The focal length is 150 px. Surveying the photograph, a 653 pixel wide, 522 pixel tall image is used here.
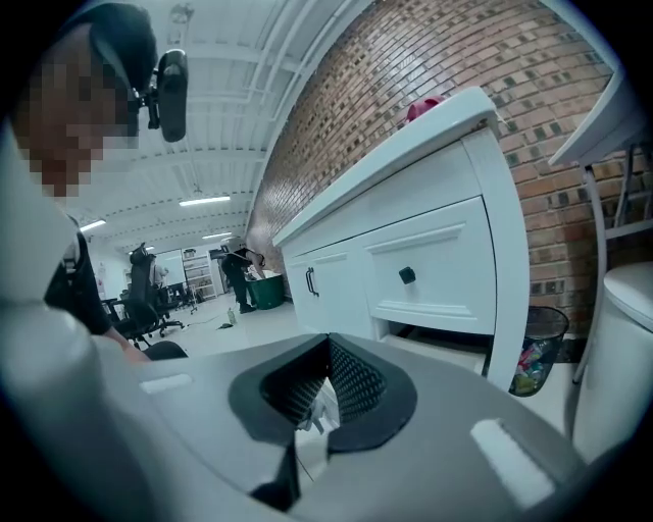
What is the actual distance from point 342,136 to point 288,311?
2.23 m

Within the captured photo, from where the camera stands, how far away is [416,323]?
28.9 cm

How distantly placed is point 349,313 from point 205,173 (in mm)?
4007

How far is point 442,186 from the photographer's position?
204 millimetres

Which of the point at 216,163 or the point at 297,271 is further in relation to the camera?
the point at 216,163

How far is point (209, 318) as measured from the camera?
2.44 metres

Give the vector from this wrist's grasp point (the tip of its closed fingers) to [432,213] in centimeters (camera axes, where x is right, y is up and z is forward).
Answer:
(18.2, 13.0, 12.0)

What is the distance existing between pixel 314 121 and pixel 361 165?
4.607ft

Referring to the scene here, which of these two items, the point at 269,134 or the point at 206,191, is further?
the point at 206,191

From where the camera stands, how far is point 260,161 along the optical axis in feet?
8.45

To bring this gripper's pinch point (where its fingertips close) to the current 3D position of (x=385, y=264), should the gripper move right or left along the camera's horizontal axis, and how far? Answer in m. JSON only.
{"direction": "right", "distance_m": 0.135}

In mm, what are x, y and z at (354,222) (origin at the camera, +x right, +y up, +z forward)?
(67, 95, 392)

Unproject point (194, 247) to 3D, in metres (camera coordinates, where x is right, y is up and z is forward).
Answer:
(-4.714, 0.421, 4.398)

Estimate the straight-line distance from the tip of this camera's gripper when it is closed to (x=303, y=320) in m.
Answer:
0.84

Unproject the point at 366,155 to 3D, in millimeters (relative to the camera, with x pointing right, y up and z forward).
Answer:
(76, 208, 270)

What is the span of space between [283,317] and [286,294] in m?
0.69

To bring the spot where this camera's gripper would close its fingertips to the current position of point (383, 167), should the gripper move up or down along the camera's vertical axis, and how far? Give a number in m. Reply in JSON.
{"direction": "up", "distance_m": 0.222}

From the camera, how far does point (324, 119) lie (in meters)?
1.04

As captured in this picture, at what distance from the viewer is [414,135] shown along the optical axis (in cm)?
18.5

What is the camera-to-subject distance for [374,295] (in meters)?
0.38

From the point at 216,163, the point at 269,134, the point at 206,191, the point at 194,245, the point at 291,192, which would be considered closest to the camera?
the point at 291,192

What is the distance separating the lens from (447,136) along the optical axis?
0.515ft

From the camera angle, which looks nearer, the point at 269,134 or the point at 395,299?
the point at 395,299

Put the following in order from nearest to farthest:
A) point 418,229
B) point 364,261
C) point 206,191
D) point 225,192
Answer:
point 418,229 → point 364,261 → point 206,191 → point 225,192

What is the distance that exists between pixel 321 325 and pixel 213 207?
195.49 inches

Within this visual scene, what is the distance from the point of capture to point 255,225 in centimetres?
408.4

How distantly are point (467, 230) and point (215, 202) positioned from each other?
16.688 feet
